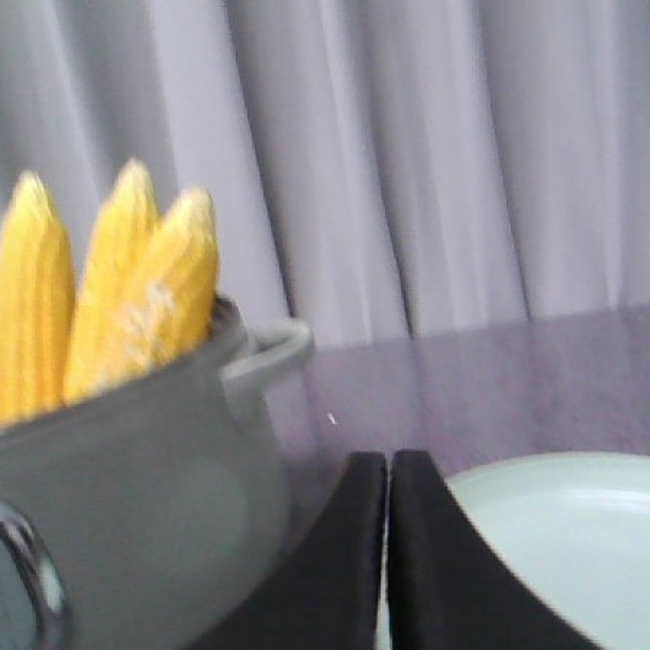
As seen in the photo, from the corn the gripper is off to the right.
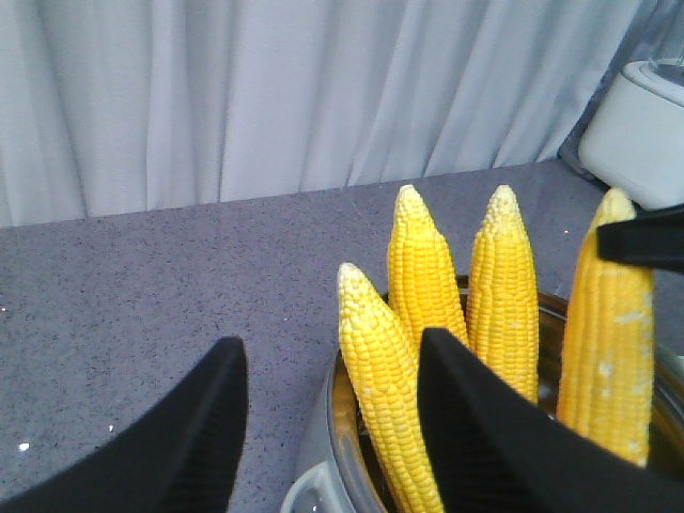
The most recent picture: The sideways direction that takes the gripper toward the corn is right.
